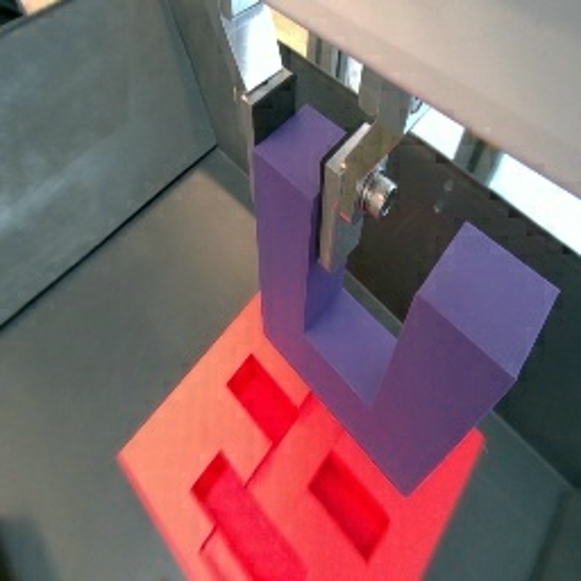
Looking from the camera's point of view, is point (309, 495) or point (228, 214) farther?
point (228, 214)

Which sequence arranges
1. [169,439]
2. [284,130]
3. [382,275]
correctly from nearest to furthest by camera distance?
[284,130] < [169,439] < [382,275]

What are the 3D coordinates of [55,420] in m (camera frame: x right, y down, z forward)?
(-0.242, 0.104, 0.371)

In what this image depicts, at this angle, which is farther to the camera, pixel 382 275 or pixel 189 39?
pixel 189 39

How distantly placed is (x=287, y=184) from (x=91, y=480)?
1.096ft

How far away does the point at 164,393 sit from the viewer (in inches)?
15.11

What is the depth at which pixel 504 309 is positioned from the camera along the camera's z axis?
0.352ft

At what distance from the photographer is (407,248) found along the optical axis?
38.4cm

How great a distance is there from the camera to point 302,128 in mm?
144

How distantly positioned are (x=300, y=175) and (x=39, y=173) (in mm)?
432

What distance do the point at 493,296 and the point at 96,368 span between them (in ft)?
1.32

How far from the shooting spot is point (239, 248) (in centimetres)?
46.4

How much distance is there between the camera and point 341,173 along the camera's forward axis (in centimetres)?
11.6

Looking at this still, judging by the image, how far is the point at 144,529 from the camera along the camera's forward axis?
330mm

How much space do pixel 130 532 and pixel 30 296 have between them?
9.95 inches

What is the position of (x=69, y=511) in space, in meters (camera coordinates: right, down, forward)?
(-0.206, 0.160, 0.336)

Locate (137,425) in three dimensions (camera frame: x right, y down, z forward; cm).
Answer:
(-15.4, 10.7, 37.0)

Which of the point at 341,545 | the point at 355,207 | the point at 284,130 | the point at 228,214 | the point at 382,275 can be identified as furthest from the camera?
the point at 228,214

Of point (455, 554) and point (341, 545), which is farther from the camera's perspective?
point (455, 554)

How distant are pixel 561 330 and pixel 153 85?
52.1 centimetres

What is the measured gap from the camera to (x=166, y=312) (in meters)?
0.42

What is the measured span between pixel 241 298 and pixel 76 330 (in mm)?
197

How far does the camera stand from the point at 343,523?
32.2 cm
